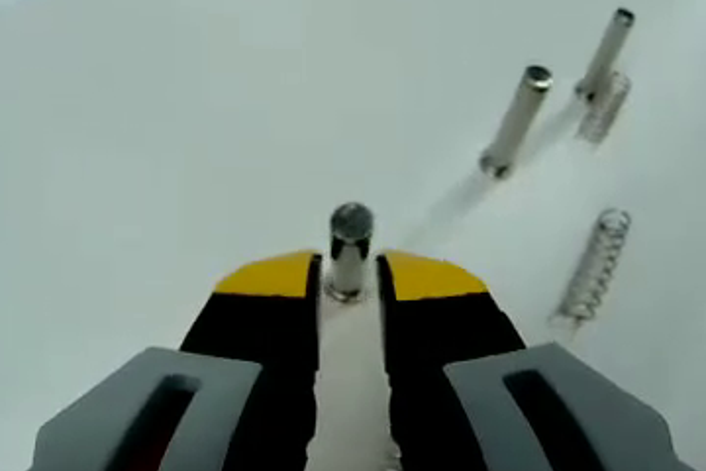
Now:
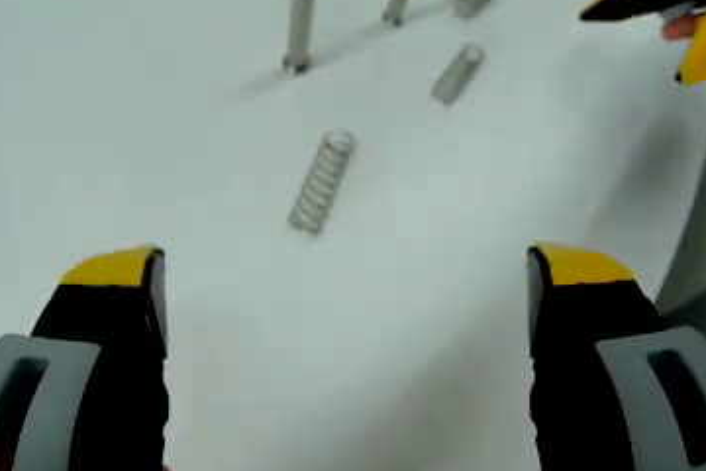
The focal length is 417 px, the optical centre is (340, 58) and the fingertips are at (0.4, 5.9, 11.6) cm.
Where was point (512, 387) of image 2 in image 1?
out of view
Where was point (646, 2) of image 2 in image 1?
out of view
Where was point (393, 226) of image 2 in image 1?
out of view
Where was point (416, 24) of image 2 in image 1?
[534, 165]
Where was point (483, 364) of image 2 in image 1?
out of view
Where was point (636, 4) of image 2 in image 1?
out of view
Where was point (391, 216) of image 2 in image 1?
out of view
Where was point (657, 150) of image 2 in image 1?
out of view
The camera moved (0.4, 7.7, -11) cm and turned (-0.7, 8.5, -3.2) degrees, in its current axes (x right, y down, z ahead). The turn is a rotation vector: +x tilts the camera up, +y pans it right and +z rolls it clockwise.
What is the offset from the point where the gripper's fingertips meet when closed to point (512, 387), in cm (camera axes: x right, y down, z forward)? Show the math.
In image 1: out of view, so can't triangulate
Estimated depth ≈ 12.2 cm
Right of the camera ≈ 7.2 cm
Down from the camera ≈ 13.7 cm
Offset = (right, down, depth) - fingertips = (7.2, 13.7, 12.2) - (0.4, 5.9, 11.6) = (6.8, 7.8, 0.6) cm
Between the fingers? no
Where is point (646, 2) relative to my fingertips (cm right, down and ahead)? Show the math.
In image 1: out of view, so can't triangulate
Estimated depth ≈ 23.5 cm
Right of the camera ≈ 21.6 cm
Down from the camera ≈ -3.9 cm
Offset = (right, down, depth) - fingertips = (21.6, -3.9, 23.5) - (0.4, 5.9, 11.6) = (21.2, -9.8, 11.9) cm
Between the fingers? no
